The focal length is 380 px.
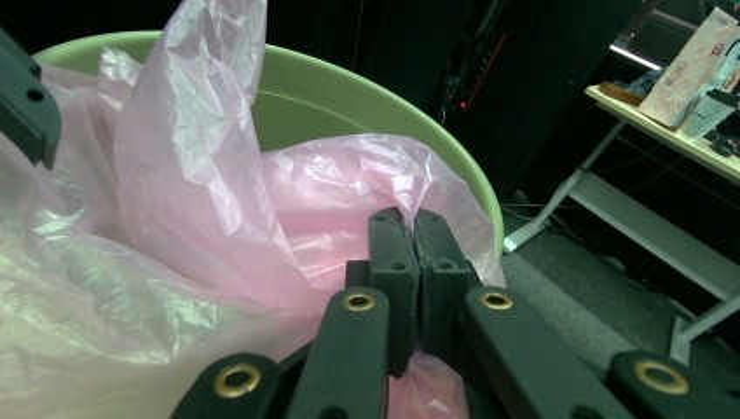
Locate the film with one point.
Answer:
(201,175)

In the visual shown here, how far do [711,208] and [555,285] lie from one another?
692 millimetres

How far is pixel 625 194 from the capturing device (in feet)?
5.510

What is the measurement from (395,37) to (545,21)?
0.661m

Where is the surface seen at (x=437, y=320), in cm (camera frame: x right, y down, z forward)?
(1.5, 2.4, 8.3)

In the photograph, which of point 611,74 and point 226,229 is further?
point 611,74

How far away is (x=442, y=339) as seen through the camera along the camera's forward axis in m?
0.084

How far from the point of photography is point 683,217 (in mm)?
1619

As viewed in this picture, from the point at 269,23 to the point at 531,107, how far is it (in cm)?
110.7

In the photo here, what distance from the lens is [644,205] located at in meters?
1.698

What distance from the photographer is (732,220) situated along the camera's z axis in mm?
1518

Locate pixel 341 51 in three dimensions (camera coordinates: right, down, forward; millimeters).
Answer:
(-112, -635, 1521)

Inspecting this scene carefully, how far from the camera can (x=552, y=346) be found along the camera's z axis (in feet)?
0.194

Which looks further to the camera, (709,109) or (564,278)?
(564,278)

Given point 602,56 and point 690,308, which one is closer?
point 602,56

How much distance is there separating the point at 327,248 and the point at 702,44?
1468 millimetres

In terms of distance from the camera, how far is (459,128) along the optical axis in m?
2.050

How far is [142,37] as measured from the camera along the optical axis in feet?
0.659
